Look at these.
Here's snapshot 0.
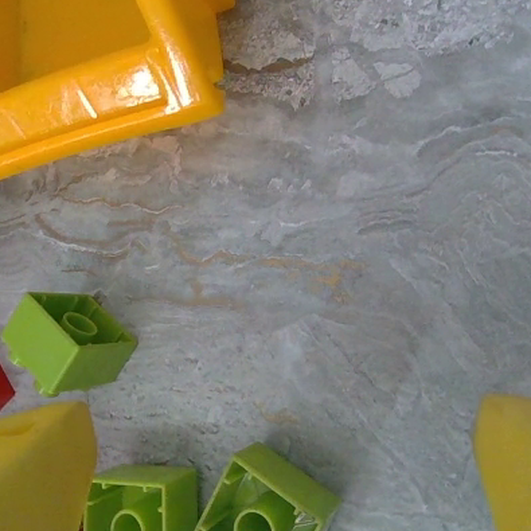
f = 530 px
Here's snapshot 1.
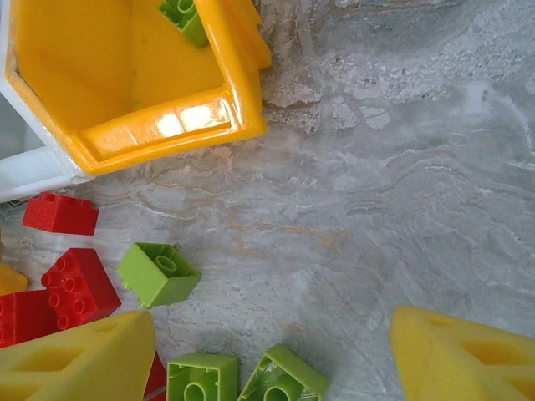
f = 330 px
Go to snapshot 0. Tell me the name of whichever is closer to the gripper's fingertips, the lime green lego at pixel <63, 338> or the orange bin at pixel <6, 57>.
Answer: lime green lego
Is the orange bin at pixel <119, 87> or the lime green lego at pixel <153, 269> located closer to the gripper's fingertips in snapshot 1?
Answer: lime green lego
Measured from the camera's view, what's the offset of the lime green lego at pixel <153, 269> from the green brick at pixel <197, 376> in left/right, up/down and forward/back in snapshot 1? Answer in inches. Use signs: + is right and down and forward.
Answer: [-0.9, -2.2, +0.0]
